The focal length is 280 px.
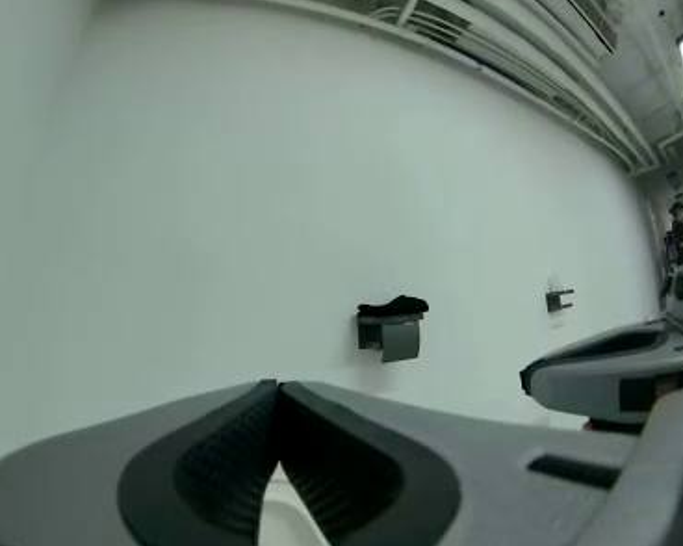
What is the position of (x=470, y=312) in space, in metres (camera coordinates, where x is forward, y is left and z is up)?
(1.095, -0.507, -0.159)

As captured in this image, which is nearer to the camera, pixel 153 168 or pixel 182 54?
pixel 153 168

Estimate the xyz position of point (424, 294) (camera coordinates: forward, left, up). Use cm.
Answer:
(101.3, -29.5, -7.7)

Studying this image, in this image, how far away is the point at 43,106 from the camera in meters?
0.494

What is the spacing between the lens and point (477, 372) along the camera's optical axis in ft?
3.487

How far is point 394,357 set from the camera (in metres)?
0.809

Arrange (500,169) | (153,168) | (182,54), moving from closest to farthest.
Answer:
(153,168) < (182,54) < (500,169)

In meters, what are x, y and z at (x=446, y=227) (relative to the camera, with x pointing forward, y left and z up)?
(1.124, -0.426, 0.177)

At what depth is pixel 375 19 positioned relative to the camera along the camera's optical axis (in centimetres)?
116.8

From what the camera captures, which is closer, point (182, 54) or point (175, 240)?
point (175, 240)

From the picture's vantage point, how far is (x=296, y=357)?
2.572 ft

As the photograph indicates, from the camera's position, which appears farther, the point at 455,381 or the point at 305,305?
the point at 455,381

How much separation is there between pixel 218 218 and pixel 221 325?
1.037 ft

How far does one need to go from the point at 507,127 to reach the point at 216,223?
1815 mm

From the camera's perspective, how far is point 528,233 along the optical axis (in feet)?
4.558

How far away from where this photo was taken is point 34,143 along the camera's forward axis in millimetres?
489

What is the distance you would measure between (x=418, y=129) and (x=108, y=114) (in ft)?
4.150

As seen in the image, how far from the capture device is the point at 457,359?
1.029m

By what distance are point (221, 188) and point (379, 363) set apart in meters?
0.738

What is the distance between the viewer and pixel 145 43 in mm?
730

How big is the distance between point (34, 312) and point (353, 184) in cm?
109.2

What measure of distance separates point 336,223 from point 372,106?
606 mm

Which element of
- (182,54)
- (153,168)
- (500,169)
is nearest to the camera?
(153,168)
